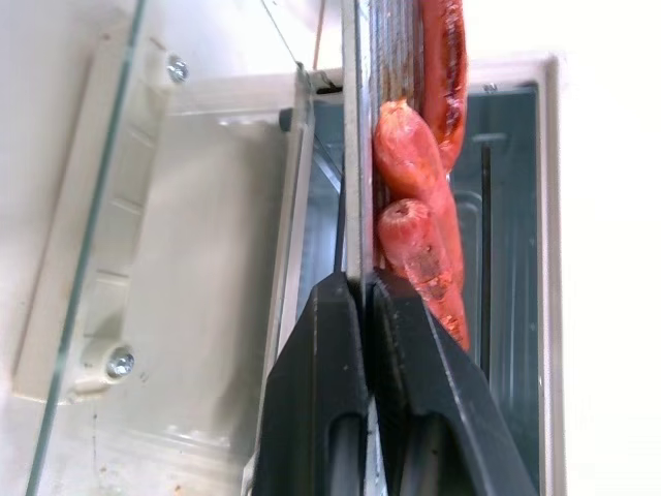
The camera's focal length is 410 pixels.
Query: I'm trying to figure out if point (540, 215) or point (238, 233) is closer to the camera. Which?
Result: Point (540, 215)
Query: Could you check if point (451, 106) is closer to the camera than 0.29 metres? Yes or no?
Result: Yes
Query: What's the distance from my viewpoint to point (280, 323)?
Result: 0.228 metres
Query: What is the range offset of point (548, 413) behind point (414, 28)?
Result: 0.058 metres
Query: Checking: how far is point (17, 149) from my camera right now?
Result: 0.164 metres
